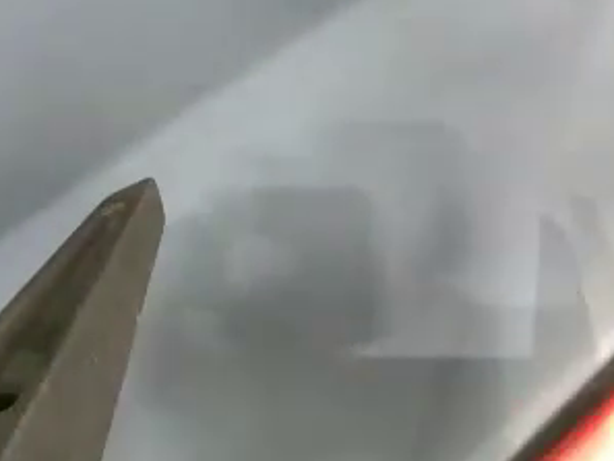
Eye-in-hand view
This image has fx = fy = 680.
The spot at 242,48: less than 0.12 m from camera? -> No.
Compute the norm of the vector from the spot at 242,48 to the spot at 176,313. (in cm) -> Just about 8.8 cm.
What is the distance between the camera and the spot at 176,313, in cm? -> Close to 18.3 cm.
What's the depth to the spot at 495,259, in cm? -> It's about 17.7 cm away.
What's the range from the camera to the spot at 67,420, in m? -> 0.089 m from the camera.
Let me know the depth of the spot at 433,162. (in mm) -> The depth is 192 mm.
